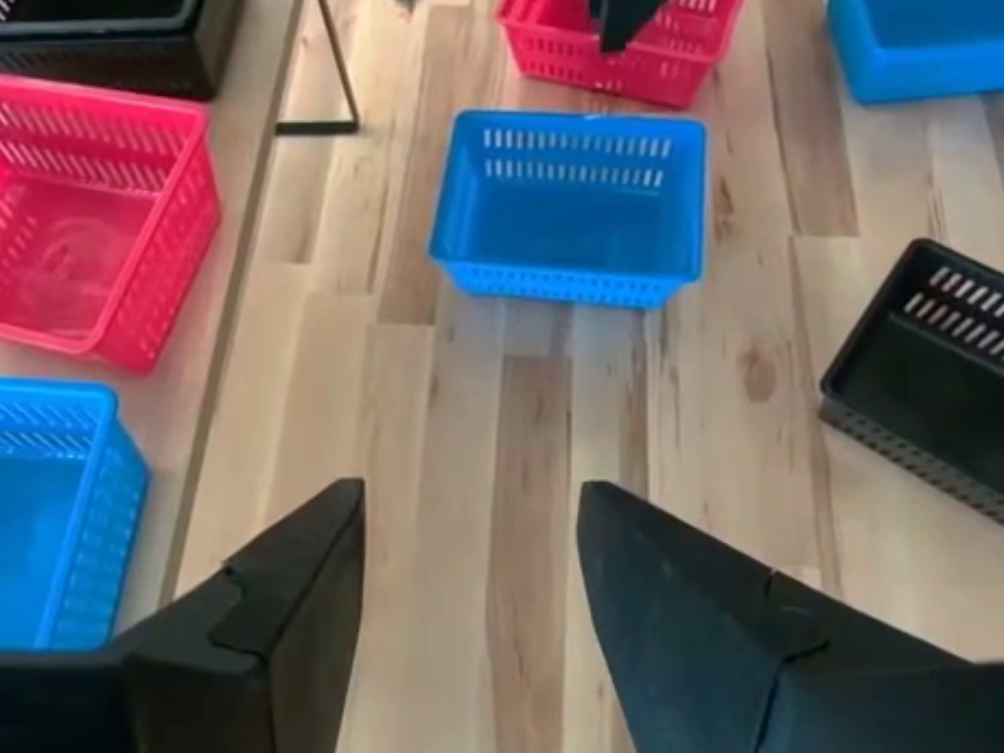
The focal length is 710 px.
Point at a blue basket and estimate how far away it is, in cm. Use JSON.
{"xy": [574, 191], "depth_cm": 48.7}
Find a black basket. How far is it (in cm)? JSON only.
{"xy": [967, 386], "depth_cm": 40.2}
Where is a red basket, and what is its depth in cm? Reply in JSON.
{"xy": [14, 219], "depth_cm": 35.0}
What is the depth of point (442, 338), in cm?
46.1
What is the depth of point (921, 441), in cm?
39.4
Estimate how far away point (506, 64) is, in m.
0.542
